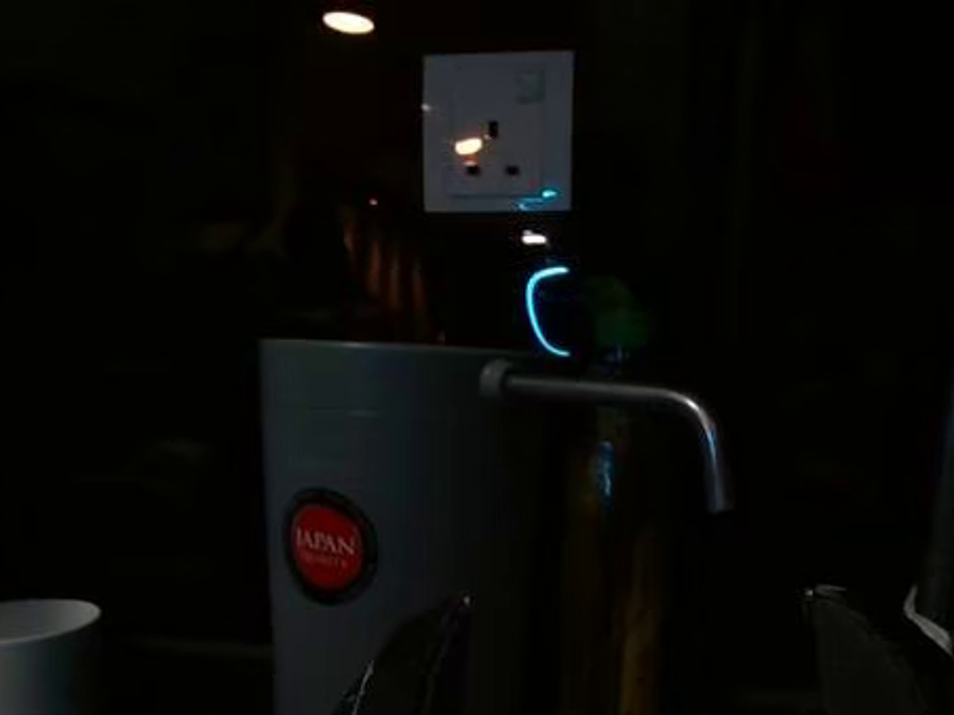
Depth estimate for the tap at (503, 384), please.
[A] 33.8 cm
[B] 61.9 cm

A

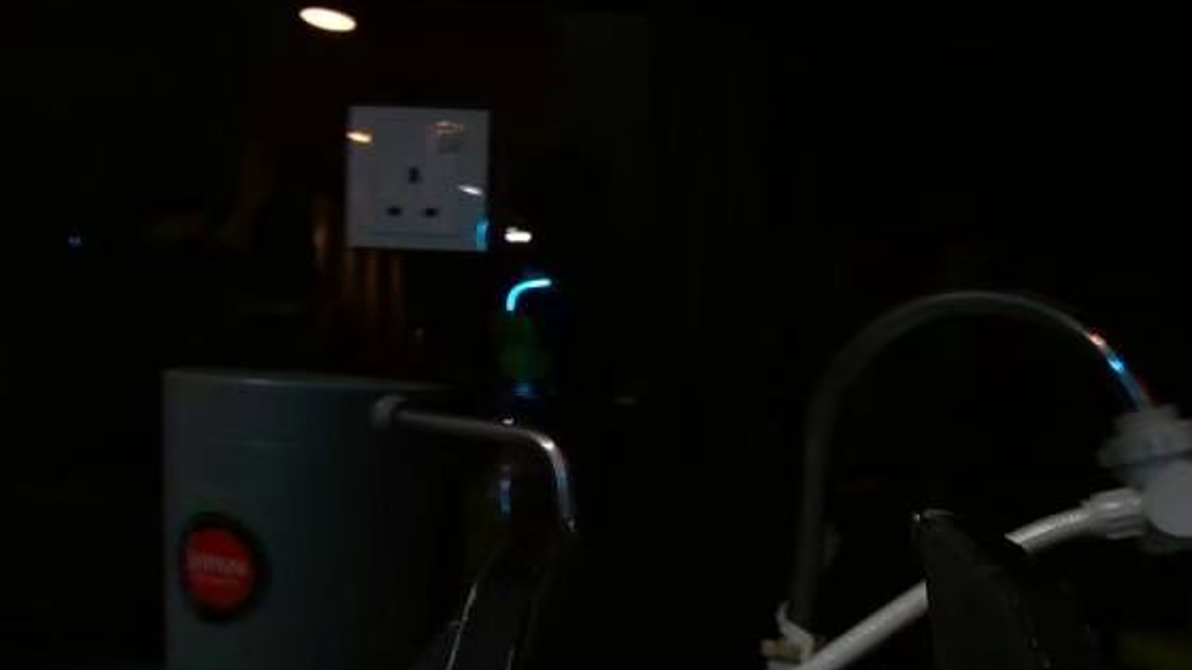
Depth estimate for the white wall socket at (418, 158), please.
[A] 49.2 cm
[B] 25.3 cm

A

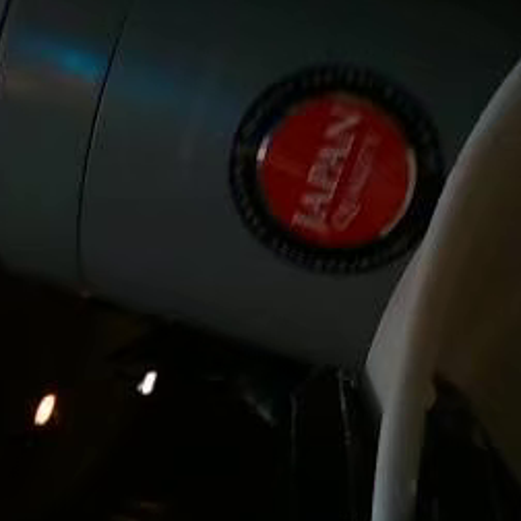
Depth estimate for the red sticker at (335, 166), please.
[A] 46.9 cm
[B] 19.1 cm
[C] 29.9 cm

B

